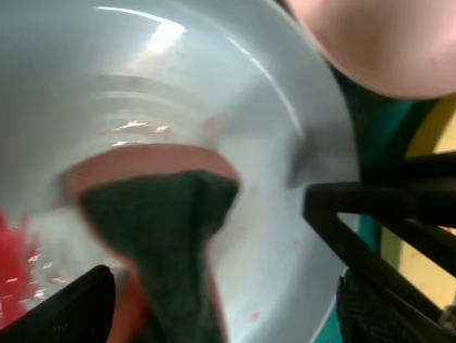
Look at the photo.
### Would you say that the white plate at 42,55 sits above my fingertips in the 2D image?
Yes

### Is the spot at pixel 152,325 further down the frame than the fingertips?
Yes

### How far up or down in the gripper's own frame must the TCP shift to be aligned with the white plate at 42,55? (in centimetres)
Up: 5.4 centimetres

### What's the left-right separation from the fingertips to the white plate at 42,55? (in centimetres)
Left: 5.4 centimetres

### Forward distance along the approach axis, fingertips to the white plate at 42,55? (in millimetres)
36 millimetres

